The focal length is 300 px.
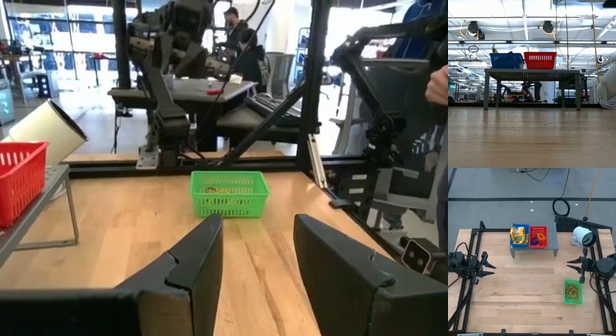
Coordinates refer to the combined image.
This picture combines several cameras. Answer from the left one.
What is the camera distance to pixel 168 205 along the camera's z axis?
2.080 ft

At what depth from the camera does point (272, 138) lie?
3.293 feet

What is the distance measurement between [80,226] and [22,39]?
4780 millimetres

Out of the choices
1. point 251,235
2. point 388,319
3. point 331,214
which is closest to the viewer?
point 388,319

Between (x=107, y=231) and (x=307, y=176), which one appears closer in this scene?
(x=107, y=231)

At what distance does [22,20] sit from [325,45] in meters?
4.82

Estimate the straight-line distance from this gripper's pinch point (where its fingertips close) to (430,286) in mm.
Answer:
59

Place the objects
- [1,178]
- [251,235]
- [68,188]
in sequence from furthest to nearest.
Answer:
[251,235] → [68,188] → [1,178]

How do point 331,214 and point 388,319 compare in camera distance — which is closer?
point 388,319

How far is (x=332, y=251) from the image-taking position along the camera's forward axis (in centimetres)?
7.4

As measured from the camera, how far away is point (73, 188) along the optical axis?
0.69 metres

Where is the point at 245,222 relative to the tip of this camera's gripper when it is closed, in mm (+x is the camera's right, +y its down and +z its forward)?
(27, 84, 464)

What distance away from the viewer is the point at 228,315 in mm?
373

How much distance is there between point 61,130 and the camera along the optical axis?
58.4cm

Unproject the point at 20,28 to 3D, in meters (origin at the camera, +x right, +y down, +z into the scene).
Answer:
(-2.757, -1.887, 4.140)

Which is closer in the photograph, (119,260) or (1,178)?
(1,178)

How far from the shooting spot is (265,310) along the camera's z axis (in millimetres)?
378

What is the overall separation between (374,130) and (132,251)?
72.1 cm

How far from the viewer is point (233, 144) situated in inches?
42.77

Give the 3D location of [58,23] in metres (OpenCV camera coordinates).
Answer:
(-2.250, -1.959, 4.149)

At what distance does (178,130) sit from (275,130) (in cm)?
37.7

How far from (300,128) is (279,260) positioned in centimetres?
43.3

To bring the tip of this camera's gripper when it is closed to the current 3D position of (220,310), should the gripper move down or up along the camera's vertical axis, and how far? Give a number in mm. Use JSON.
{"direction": "down", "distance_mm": 160}

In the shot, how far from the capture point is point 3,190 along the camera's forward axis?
0.937ft

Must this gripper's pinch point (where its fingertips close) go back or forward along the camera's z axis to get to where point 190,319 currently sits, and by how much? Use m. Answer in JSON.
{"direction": "back", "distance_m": 0.051}

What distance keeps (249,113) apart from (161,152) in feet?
1.77

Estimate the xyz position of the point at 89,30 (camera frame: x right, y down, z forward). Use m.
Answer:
(-1.851, -1.890, 4.189)
